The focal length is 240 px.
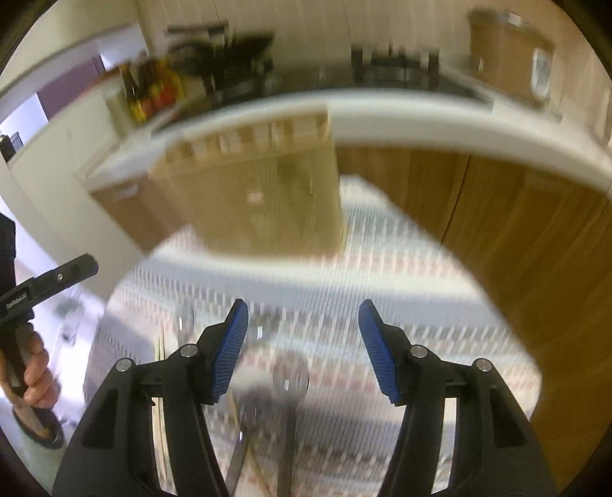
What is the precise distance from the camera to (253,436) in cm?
16.5

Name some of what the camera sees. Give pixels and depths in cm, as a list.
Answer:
- metal spoon (290, 376): 19.7 cm

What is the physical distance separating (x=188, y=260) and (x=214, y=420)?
22.3cm

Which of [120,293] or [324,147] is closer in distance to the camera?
[324,147]

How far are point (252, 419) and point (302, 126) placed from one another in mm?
284

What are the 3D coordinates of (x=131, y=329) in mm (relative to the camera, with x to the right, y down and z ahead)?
(-257, 119, 263)

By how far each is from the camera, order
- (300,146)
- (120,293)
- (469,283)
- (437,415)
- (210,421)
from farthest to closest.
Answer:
(120,293), (469,283), (210,421), (300,146), (437,415)

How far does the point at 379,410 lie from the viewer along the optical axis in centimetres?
16.1

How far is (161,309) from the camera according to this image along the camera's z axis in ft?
0.896

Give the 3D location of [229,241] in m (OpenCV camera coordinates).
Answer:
(-0.089, -0.009, 0.268)

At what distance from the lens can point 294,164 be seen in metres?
0.167

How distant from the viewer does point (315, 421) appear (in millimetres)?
167

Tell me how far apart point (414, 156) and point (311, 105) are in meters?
0.174

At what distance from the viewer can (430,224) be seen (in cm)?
42.4

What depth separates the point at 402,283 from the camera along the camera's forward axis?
227 millimetres

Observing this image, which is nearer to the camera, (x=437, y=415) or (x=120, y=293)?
(x=437, y=415)

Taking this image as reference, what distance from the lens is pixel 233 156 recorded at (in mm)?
163

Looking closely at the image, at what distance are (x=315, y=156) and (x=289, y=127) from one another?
7.3 centimetres
